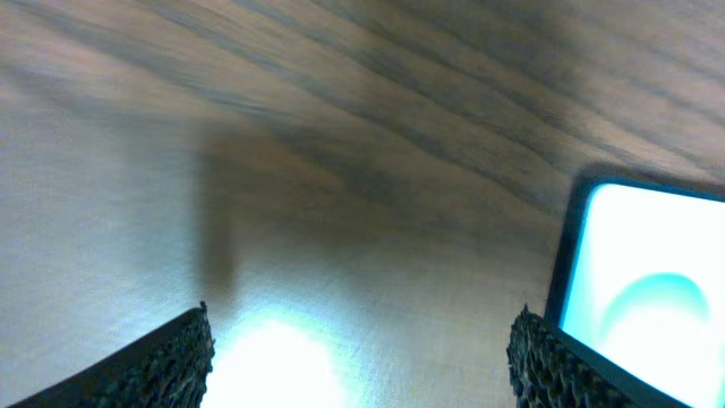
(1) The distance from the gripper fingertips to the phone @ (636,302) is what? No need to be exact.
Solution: 11cm
